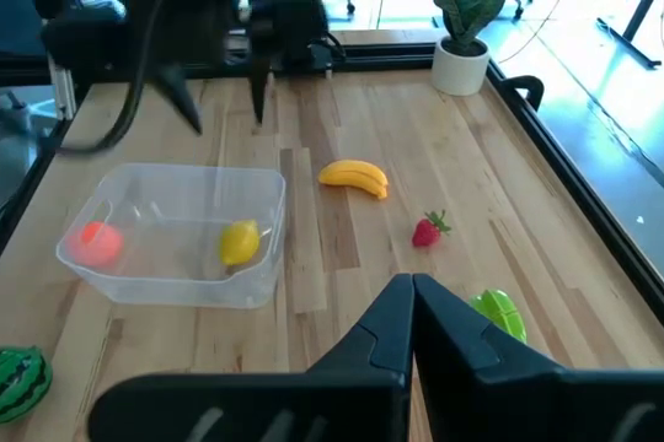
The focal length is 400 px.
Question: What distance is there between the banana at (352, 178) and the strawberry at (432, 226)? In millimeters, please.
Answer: approx. 129 mm

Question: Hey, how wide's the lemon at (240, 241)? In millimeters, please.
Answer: approx. 42 mm

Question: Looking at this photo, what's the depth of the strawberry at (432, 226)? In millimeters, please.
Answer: approx. 488 mm

